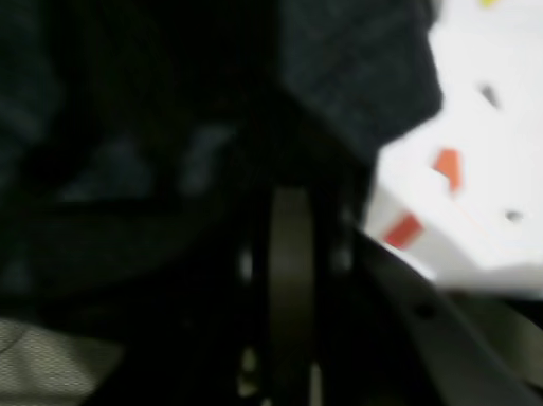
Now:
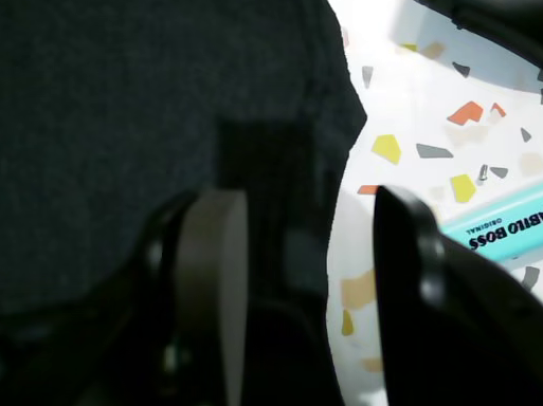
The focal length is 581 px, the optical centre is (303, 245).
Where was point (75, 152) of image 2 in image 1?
out of view
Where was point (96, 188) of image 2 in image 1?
out of view
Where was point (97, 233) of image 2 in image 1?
out of view
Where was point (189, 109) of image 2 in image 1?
out of view
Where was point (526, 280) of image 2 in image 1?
out of view
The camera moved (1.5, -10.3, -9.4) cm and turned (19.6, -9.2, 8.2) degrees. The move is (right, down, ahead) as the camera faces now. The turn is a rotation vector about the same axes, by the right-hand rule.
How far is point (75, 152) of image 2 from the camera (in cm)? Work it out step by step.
Match in image 1: out of view, so can't triangulate
Depth ≈ 21.6 cm
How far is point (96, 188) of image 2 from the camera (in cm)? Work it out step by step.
Match in image 1: out of view, so can't triangulate
Depth ≈ 21.6 cm
